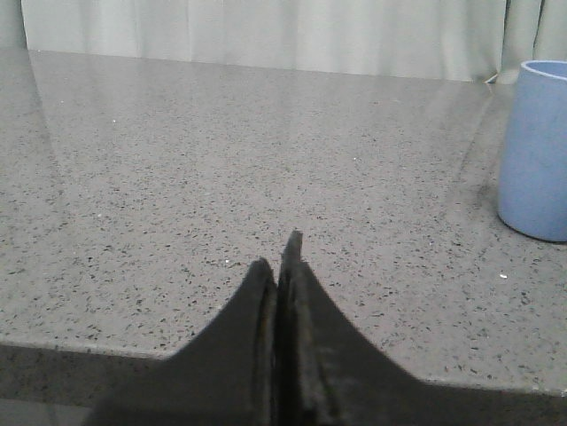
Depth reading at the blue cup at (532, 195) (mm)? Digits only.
281
